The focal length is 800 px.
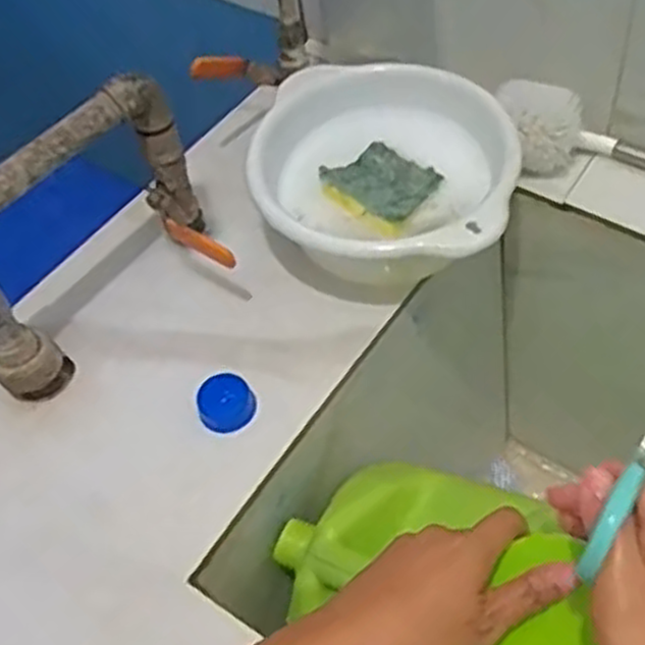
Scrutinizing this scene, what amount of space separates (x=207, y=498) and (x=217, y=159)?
1.087 ft

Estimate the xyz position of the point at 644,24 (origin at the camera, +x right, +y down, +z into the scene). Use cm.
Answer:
(24.4, -22.6, 59.1)

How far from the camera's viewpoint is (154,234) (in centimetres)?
68.6

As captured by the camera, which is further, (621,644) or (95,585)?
(95,585)

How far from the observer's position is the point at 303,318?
2.047ft

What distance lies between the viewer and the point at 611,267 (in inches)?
26.66

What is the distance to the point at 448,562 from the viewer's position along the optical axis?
0.391 metres

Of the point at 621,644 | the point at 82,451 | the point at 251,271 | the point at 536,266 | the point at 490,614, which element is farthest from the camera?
the point at 536,266

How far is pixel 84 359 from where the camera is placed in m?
0.621

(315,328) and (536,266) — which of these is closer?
(315,328)

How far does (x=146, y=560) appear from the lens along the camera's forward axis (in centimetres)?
52.3

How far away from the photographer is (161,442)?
1.883 feet

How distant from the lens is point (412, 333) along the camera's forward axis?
0.653 meters

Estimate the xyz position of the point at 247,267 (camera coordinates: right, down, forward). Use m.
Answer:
(-0.060, -0.044, 0.653)

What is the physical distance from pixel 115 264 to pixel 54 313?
0.203ft

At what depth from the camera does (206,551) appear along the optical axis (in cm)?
52.3

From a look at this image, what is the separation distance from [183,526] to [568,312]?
0.402m

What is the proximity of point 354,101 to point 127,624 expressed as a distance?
1.388ft

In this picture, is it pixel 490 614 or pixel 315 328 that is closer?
pixel 490 614

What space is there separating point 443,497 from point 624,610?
0.259 m

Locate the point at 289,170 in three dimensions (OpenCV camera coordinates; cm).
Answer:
(-2.6, -12.3, 65.5)

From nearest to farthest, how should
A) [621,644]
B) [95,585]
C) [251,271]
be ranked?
[621,644], [95,585], [251,271]

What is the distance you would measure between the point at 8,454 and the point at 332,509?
0.228m
